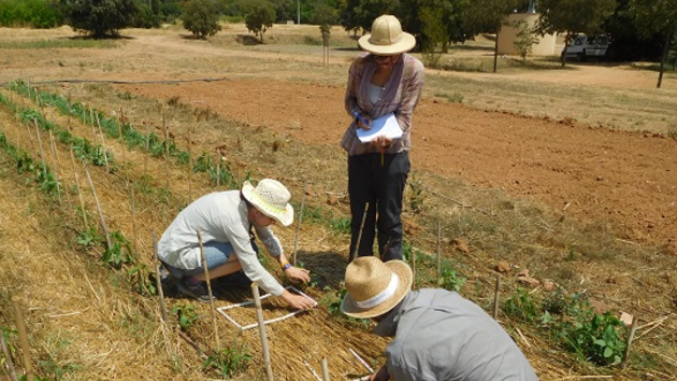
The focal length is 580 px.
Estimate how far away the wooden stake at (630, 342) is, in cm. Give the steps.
Endpoints: (635, 317), (622, 368)
Actual size ≈ 29.7 cm
Size in the image = √((635 - 622)² + (368 - 317)²) = 53 px
Depth = focal length × actual size / size in the image = 580 × 29.7 / 53 = 325.0 cm
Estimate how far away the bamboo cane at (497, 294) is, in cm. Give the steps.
Endpoints: (499, 273), (494, 318)
Actual size ≈ 26.9 cm
Size in the image = √((499 - 494)² + (318 - 273)²) = 45 px
Depth = focal length × actual size / size in the image = 580 × 26.9 / 45 = 346.7 cm
